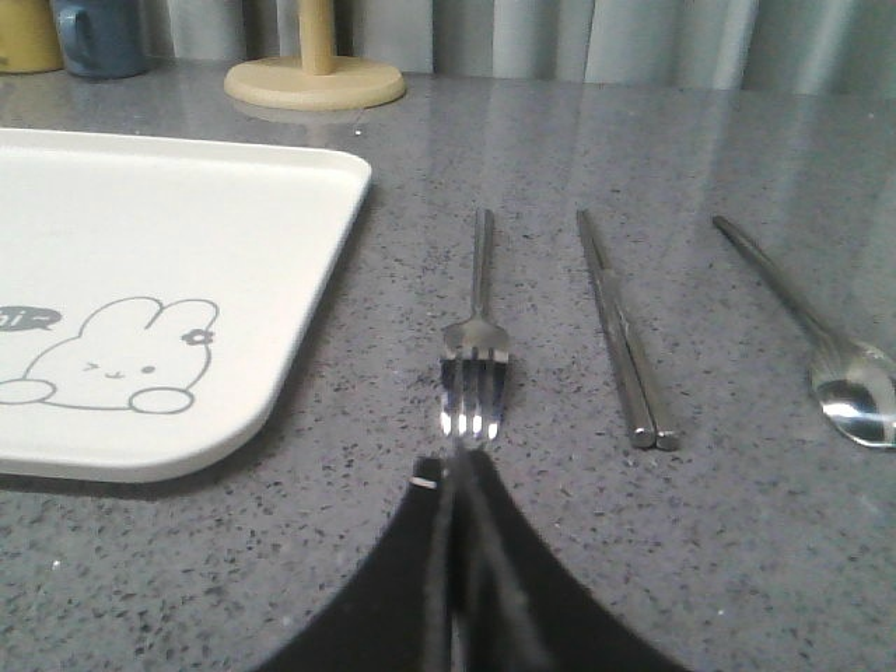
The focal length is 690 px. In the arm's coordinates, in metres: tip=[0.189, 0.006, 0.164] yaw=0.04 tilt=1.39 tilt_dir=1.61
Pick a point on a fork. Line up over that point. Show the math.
Fork: at (479, 336)
Going straight down, the gripper lands: below the image
Error right in the image ≈ 0.009 m
Error up in the image ≈ 0.135 m
Image right, in the arm's axes = (cos(yaw), sin(yaw)) = (cos(0.04), sin(0.04)) = (0.999, 0.040)
Image up, in the arm's axes = (-sin(yaw), cos(yaw)) = (-0.040, 0.999)
Move = error right × image right + error up × image up = 0.009 × (0.999, 0.040) + 0.135 × (-0.040, 0.999) = (0.004, 0.135) m
Target = tip + move = (0.189, 0.006) + (0.004, 0.135) = (0.193, 0.141) m
Distance to move = √(0.004² + 0.135²) = 0.135 m
Lined up to begin with (within 0.02 m)? 0.135 ≥ 0.02, so no
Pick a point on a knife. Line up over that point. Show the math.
Knife: at (622, 336)
Going straight down, the gripper lands: below the image
Error right in the image ≈ 0.066 m
Error up in the image ≈ 0.144 m
Image right, in the arm's axes = (cos(yaw), sin(yaw)) = (cos(0.04), sin(0.04)) = (0.999, 0.040)
Image up, in the arm's axes = (-sin(yaw), cos(yaw)) = (-0.040, 0.999)
Move = error right × image right + error up × image up = 0.066 × (0.999, 0.040) + 0.144 × (-0.040, 0.999) = (0.060, 0.146) m
Target = tip + move = (0.189, 0.006) + (0.060, 0.146) = (0.249, 0.152) m
Distance to move = √(0.060² + 0.146²) = 0.158 m
Lined up to begin with (within 0.02 m)? 0.158 ≥ 0.02, so no
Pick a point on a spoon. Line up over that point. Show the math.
Spoon: at (818, 345)
Going straight down, the gripper lands: below the image
Error right in the image ≈ 0.144 m
Error up in the image ≈ 0.147 m
Image right, in the arm's axes = (cos(yaw), sin(yaw)) = (cos(0.04), sin(0.04)) = (0.999, 0.040)
Image up, in the arm's axes = (-sin(yaw), cos(yaw)) = (-0.040, 0.999)
Move = error right × image right + error up × image up = 0.144 × (0.999, 0.040) + 0.147 × (-0.040, 0.999) = (0.138, 0.153) m
Target = tip + move = (0.189, 0.006) + (0.138, 0.153) = (0.327, 0.159) m
Distance to move = √(0.138² + 0.153²) = 0.206 m
Lined up to begin with (within 0.02 m)? 0.206 ≥ 0.02, so no
